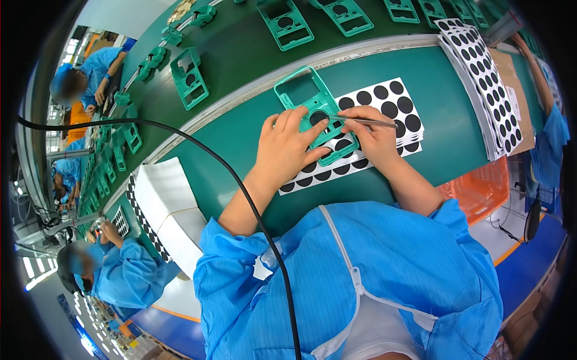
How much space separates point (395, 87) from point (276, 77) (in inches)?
9.62

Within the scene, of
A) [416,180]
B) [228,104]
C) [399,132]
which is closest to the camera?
[416,180]

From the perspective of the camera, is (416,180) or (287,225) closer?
(416,180)

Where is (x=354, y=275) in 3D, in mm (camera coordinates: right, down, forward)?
(69, 99, 183)

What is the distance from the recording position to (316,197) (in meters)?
0.364

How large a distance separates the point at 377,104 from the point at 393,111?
1.32 inches

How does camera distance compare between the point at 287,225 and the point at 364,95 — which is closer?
the point at 364,95

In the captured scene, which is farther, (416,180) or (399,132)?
(399,132)

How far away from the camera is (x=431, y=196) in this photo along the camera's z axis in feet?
0.834

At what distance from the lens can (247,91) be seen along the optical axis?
35.9 cm

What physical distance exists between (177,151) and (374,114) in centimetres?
47.2

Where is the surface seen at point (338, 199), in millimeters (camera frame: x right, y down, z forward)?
(88, 25, 355)

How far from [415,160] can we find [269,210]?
315 millimetres

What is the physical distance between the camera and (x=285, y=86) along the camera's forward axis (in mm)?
334

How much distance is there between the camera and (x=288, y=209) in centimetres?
37.7

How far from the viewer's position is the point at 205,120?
39.7cm

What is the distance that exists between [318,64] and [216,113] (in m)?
0.257

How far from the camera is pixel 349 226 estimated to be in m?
0.220

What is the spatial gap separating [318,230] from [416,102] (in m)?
0.304

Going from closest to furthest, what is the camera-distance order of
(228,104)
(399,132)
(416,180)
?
(416,180) < (399,132) < (228,104)

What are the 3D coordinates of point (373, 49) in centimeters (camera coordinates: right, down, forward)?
(16.9, -28.9, 28.0)

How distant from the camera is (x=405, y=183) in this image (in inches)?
10.43

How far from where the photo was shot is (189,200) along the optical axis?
40.9cm
